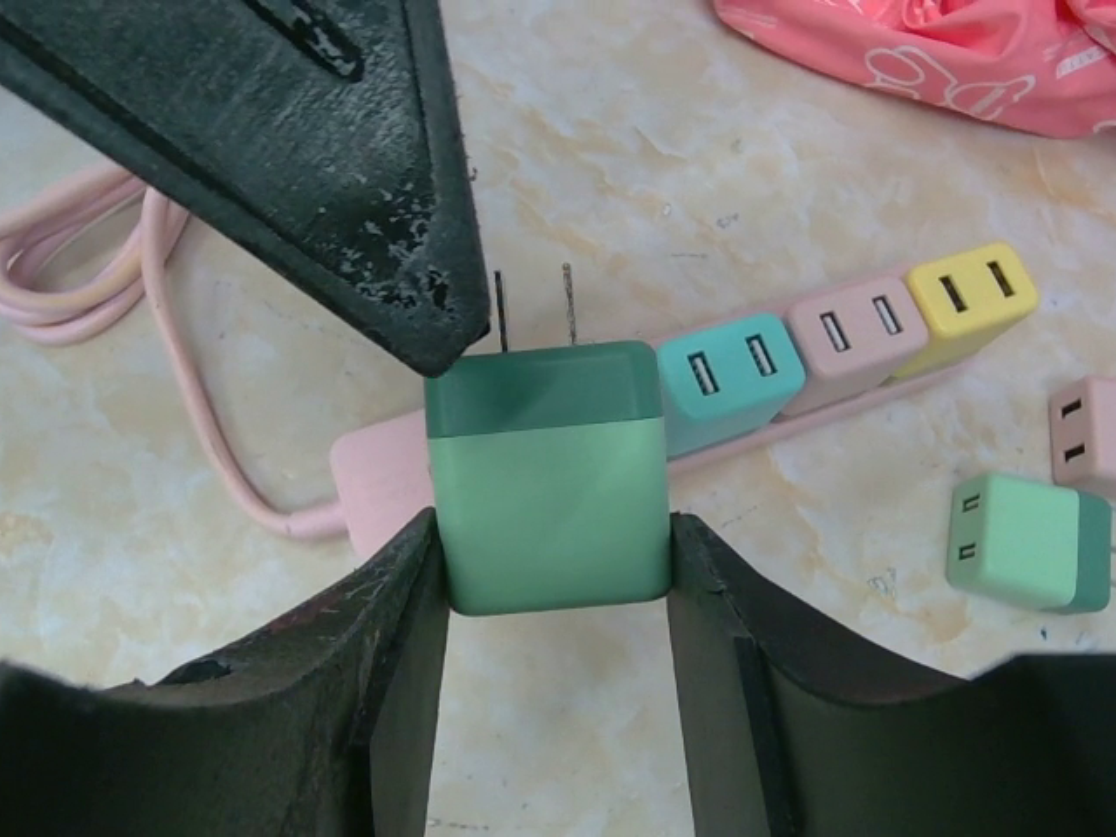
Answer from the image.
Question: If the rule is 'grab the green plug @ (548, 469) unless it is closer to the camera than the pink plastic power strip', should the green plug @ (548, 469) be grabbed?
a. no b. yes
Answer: a.

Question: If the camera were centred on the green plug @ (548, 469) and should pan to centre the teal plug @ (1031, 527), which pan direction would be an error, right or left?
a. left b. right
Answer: a.

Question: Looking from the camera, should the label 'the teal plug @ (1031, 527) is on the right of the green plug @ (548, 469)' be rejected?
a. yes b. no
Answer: b.

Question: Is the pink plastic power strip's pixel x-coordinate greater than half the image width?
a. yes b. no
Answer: b.

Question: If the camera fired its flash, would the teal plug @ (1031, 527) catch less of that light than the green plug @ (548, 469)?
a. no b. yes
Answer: b.

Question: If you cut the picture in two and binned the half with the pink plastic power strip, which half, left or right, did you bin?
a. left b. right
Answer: a.

